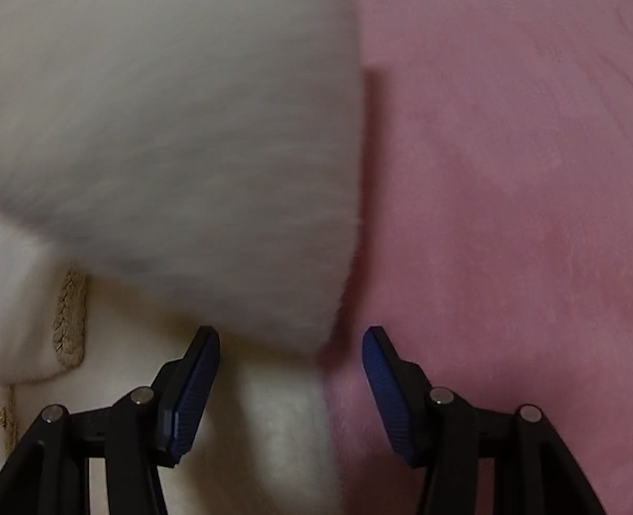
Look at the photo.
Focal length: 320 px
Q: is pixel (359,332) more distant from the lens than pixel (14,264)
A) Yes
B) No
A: B)
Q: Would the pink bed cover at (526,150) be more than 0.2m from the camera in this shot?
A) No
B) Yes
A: A)
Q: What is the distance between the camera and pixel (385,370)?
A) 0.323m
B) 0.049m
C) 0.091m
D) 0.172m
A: C)
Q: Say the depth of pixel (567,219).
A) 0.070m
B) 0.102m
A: B)
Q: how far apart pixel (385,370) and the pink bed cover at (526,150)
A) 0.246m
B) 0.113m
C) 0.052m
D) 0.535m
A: B)
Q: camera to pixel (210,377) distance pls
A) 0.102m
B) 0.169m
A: A)
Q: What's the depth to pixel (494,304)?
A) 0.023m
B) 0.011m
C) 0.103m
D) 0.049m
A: C)
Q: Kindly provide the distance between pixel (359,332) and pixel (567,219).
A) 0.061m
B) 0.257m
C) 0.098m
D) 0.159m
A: C)
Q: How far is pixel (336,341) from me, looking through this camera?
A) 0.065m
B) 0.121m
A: B)
